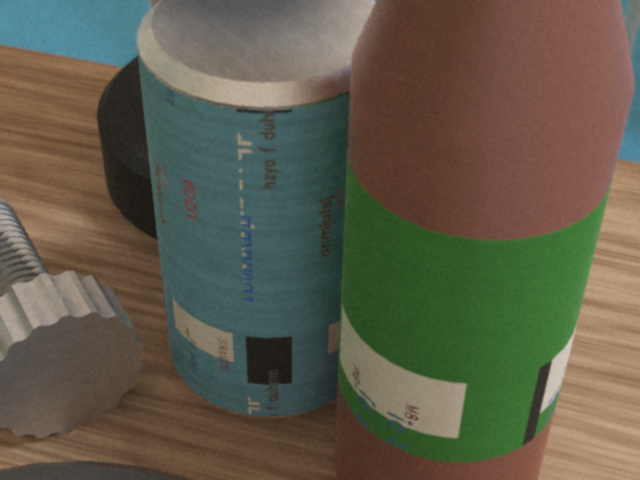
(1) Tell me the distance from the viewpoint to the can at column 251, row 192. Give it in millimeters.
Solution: The can at column 251, row 192 sits about 274 mm away.
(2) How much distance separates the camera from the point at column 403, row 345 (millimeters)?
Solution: 255 mm or so.
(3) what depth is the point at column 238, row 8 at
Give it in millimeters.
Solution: It's 282 mm away.
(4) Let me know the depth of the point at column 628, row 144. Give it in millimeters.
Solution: I'd estimate 2018 mm.
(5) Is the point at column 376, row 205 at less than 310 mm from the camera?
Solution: Yes.
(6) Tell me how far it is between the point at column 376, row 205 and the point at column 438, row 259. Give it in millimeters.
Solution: ~18 mm
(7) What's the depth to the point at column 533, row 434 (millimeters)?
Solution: 281 mm from the camera.
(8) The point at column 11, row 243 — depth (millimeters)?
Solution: 345 mm, roughly.
